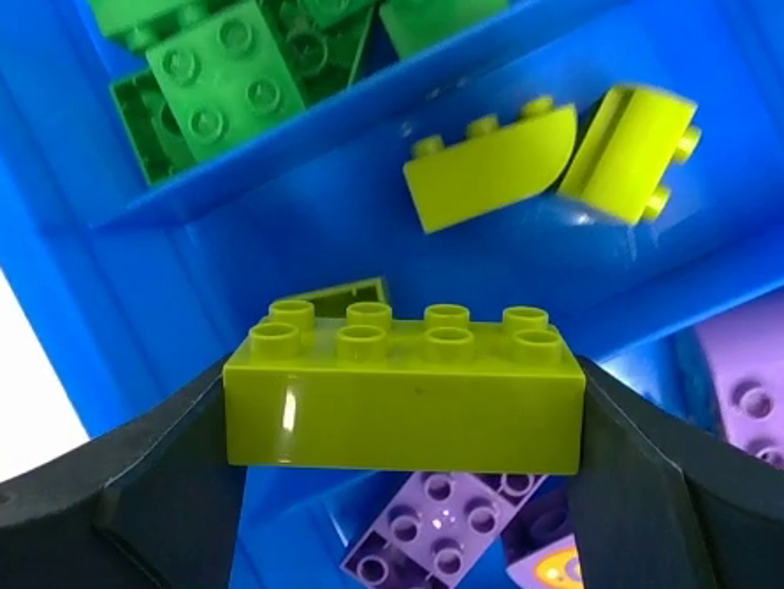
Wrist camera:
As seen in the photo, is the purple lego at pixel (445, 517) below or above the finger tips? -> In the photo, the purple lego at pixel (445, 517) is below the finger tips.
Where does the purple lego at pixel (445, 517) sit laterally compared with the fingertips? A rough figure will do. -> Right 1 centimeter.
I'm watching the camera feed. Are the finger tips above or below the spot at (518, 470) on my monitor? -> The finger tips appear above the spot at (518, 470) in the frame.
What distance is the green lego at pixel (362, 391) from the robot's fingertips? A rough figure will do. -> 3 centimeters.
